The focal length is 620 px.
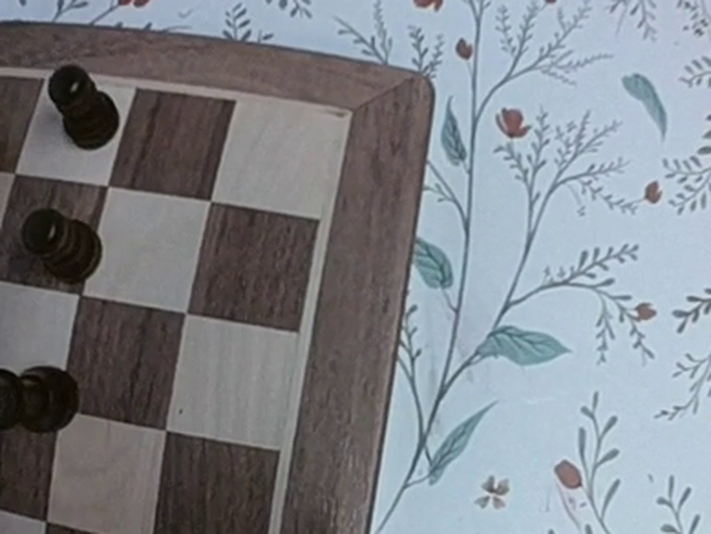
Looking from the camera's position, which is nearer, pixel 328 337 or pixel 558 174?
pixel 328 337

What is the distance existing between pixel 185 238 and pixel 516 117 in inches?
4.62

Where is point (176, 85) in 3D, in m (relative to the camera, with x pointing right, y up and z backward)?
(-0.051, 0.052, -0.169)

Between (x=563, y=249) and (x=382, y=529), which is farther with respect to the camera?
(x=563, y=249)

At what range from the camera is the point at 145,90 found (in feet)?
0.552

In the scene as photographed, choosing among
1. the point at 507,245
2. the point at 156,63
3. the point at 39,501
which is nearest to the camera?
the point at 39,501

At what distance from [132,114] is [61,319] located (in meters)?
0.060

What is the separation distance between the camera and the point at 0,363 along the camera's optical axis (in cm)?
14.9

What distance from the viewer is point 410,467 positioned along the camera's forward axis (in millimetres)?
177

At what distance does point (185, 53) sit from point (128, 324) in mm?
79

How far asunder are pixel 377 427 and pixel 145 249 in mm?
76

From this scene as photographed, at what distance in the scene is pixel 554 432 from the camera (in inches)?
7.21

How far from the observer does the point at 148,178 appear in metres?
0.163

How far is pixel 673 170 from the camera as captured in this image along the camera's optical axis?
20.8 centimetres

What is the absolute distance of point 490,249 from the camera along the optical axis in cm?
19.4

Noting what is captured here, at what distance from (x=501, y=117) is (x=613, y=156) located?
43 mm

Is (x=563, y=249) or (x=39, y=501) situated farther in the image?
(x=563, y=249)

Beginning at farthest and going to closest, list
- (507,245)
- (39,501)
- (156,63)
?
(507,245) → (156,63) → (39,501)

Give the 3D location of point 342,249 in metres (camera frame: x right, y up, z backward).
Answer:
(-0.003, 0.005, -0.164)

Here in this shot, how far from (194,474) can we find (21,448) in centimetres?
4.9

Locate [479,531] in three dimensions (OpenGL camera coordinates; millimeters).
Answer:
(37, -80, -175)

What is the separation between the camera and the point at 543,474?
18.0cm

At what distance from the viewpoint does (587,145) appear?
206mm
